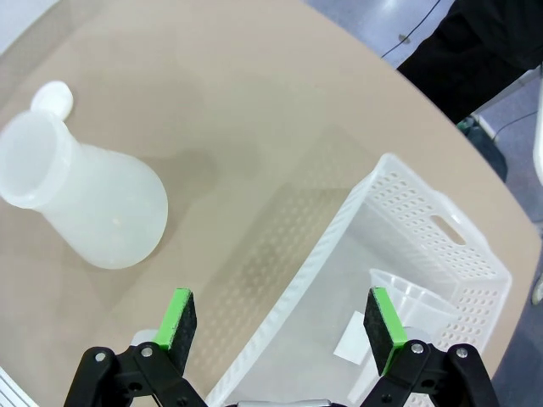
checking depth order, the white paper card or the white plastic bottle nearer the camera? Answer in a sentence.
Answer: That's the white plastic bottle.
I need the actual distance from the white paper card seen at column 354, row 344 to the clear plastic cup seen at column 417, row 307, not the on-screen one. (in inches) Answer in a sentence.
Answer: The distance is about 3.4 inches.
